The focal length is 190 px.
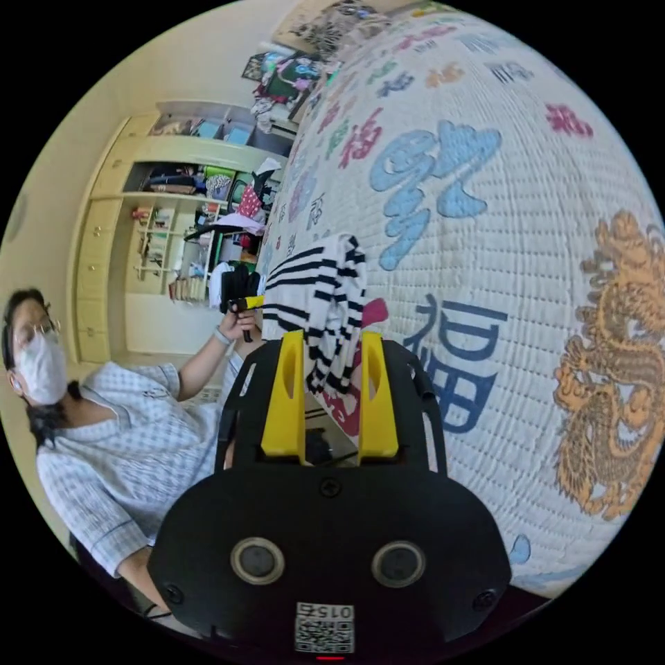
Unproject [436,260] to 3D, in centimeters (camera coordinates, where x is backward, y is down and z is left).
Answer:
(-12.8, -5.9, -8.1)

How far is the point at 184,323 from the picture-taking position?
2.383 metres

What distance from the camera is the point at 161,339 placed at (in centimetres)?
226.8

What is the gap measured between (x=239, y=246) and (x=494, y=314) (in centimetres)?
284.2

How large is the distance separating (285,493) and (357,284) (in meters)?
0.191

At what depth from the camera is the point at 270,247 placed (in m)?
0.678

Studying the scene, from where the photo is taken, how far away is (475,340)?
4.00 inches

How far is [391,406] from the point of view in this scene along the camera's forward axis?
72 millimetres

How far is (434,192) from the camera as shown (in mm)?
123

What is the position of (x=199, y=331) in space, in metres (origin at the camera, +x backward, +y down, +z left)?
(-2.514, -0.090, 1.939)

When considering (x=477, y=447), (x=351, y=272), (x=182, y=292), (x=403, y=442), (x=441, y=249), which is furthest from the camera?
(x=182, y=292)

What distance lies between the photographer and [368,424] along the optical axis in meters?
0.067

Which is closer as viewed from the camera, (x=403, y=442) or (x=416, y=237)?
(x=403, y=442)

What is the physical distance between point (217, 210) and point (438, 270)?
8.728ft

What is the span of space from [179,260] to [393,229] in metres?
3.097

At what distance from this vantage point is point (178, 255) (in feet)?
6.921

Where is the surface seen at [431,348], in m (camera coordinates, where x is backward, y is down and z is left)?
(-0.130, 0.008, -0.074)

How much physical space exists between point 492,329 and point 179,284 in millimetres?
2723

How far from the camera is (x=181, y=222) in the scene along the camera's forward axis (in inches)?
78.04

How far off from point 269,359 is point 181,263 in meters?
3.061

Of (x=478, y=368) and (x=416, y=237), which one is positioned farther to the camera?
(x=416, y=237)

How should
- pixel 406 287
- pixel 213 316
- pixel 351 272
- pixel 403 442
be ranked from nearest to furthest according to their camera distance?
pixel 403 442 < pixel 406 287 < pixel 351 272 < pixel 213 316
